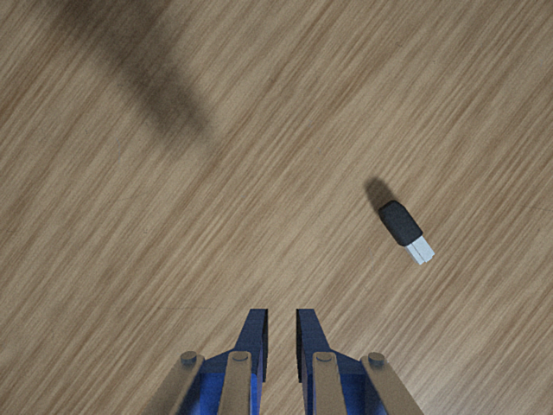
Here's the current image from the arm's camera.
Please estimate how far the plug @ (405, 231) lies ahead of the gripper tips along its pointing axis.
5.6 centimeters.
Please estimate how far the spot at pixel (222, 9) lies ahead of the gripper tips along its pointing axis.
7.1 centimeters.
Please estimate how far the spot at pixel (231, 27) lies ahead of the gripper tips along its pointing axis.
7.1 centimeters.
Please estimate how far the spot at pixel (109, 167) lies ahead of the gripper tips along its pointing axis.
6.6 centimeters.
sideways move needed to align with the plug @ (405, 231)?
7.5 centimeters right.
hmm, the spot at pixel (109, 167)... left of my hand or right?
Left.
